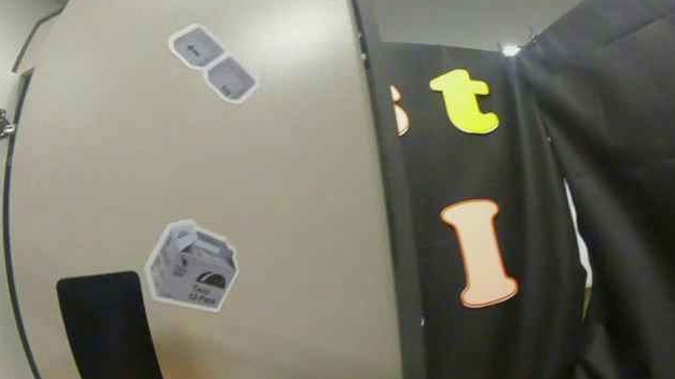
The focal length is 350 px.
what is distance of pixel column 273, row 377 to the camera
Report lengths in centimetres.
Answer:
21.6 centimeters.
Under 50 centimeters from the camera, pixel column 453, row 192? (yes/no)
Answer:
No.
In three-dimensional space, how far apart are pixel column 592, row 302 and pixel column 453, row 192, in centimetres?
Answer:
56.7 centimeters.
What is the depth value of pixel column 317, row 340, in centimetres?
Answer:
23.0 centimeters.
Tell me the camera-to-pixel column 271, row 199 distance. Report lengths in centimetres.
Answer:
24.7 centimeters.
